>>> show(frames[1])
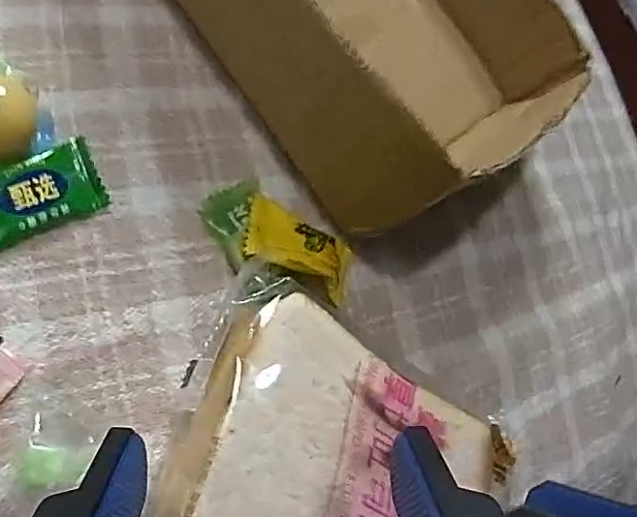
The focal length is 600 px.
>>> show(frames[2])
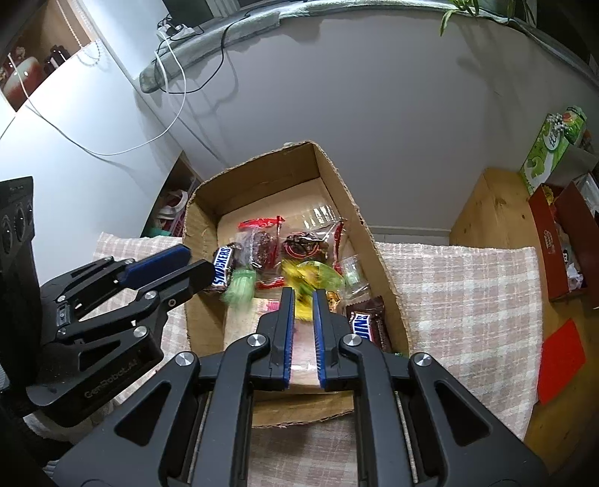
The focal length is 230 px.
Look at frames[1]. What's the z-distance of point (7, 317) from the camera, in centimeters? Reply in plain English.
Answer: 15.4cm.
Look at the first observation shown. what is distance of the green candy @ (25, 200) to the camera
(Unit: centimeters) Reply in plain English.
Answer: Around 16.0cm.
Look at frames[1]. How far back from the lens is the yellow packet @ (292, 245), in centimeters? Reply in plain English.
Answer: Somewhere near 20.3cm.
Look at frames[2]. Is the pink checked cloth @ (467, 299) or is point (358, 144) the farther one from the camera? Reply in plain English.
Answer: That would be point (358, 144).
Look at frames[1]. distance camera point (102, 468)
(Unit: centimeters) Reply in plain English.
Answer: 9.3cm, roughly.
